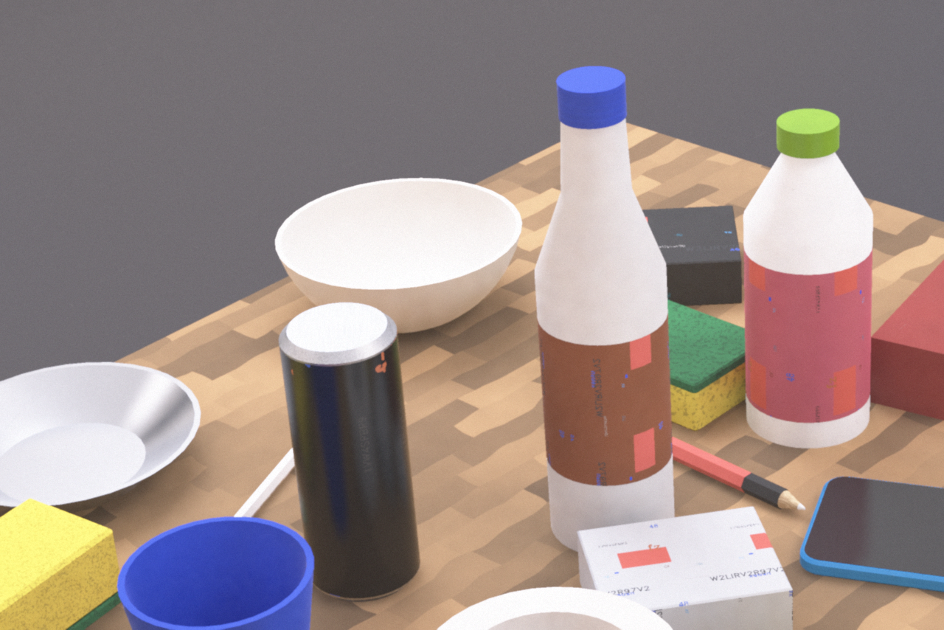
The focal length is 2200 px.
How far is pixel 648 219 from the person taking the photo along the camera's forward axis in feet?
4.237

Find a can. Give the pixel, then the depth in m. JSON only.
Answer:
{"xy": [351, 449], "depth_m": 0.980}

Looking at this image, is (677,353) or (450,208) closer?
(677,353)

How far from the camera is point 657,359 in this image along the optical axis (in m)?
1.003

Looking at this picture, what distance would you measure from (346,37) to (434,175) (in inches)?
21.35

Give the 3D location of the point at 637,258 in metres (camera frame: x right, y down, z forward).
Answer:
(0.074, -0.025, 0.979)

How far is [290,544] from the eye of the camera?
0.941 meters

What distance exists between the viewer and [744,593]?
0.959 metres

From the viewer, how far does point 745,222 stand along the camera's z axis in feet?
3.552

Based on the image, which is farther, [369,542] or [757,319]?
[757,319]

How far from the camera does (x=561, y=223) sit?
980 millimetres

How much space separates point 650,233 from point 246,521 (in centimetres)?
22.1

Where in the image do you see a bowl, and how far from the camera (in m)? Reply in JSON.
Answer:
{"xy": [402, 248], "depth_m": 1.313}

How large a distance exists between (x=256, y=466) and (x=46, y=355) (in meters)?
1.464

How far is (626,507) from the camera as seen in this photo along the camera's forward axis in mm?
1029

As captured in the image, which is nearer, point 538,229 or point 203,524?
point 203,524

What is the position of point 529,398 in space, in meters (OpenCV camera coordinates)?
(0.031, 0.045, 1.176)

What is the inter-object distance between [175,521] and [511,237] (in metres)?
0.279

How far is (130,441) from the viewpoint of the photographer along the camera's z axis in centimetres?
115.9
